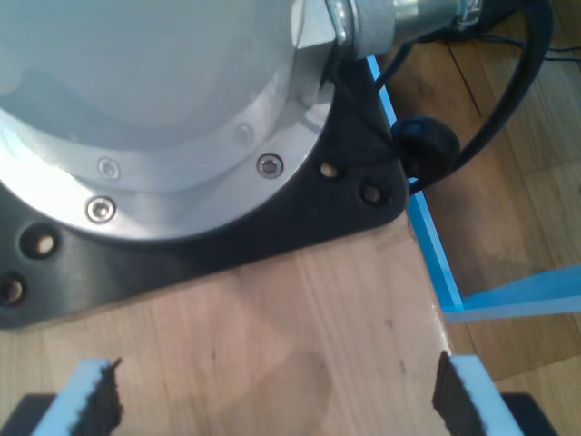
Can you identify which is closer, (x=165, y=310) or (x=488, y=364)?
(x=165, y=310)

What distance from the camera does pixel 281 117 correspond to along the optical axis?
0.143 m

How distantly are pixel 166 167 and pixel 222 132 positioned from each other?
16 mm

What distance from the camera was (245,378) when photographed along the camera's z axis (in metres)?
0.182

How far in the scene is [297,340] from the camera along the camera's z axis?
0.609 feet

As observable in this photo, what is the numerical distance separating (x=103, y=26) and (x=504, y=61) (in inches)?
48.38

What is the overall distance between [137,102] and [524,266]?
106.3 centimetres

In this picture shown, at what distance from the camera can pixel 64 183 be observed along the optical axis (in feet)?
0.439

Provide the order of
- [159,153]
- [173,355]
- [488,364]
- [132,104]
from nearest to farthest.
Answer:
[132,104] → [159,153] → [173,355] → [488,364]

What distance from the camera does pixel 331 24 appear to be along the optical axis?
0.490 ft

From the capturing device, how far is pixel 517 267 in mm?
1042

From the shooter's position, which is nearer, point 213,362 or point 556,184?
point 213,362

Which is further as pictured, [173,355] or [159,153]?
[173,355]

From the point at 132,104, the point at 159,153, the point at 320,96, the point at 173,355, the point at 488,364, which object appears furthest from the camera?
the point at 488,364

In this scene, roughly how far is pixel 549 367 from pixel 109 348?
1.004m

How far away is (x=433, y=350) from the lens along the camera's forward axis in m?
0.189

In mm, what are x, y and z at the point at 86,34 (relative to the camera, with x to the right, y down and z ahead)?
(-26, -24, 71)

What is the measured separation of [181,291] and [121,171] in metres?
0.075

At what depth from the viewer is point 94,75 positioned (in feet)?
0.264

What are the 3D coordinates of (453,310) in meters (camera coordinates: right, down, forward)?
(0.217, 0.118, 0.746)

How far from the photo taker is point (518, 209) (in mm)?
1063

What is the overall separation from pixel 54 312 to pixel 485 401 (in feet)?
0.430

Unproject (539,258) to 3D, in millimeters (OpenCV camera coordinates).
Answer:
(466, 68, 1049)
